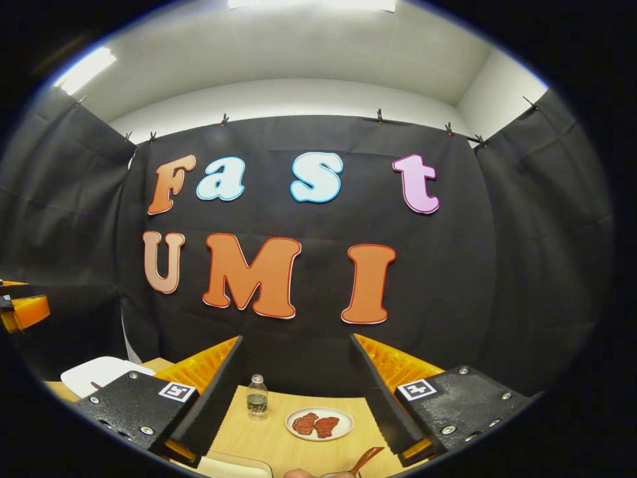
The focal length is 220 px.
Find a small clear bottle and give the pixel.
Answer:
(257, 397)

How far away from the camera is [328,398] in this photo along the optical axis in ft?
1.961

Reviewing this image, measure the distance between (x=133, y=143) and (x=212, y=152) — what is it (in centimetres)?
71.6

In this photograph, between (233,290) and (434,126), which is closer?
(233,290)

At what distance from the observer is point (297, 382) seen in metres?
0.662

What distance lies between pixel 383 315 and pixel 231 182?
2.765 ft

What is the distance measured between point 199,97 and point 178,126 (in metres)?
0.338

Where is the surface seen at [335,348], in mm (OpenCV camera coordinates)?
(73, 458, 692)

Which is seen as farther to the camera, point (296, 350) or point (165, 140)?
point (165, 140)

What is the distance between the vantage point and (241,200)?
2.571 feet

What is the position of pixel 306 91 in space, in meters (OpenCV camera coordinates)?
(-0.041, -0.967, 0.948)

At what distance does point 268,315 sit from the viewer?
0.710m

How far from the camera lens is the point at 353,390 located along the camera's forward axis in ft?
2.101

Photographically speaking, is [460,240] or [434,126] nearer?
[460,240]

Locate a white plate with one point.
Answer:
[334, 415]

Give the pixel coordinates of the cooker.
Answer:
(99, 375)

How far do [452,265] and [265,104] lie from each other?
4.239 feet

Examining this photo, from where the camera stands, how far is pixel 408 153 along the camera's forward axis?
31.59 inches

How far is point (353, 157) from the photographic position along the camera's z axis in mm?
795

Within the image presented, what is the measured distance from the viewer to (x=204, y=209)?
78.8 cm
